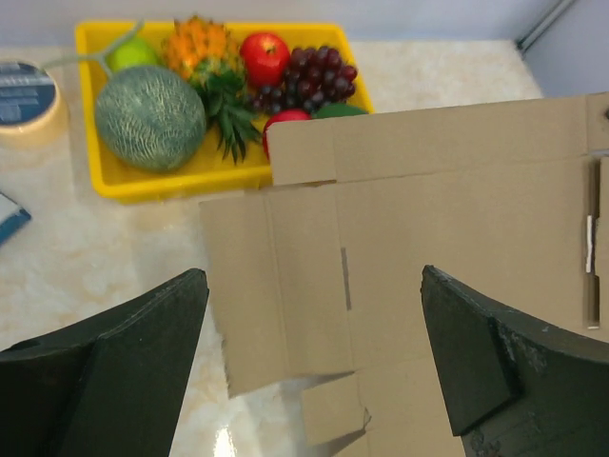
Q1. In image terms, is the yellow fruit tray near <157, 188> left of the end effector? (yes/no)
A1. Yes.

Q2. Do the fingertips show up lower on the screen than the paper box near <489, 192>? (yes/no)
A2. Yes.

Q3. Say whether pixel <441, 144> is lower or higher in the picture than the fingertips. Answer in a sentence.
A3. Pixel <441, 144> is higher in the picture.

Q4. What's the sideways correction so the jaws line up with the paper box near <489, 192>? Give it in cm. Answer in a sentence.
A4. For the fingers to line up with the paper box near <489, 192>, the hand should shift 16.6cm right.

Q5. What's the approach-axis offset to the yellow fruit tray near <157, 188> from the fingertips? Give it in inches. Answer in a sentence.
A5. Only counting the approach direction, the yellow fruit tray near <157, 188> is forward of the fingertip plane by 8.6in.

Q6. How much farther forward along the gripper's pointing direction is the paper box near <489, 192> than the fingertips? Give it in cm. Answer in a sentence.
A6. The approach depth from the fingertips to the paper box near <489, 192> is about 16.9cm.

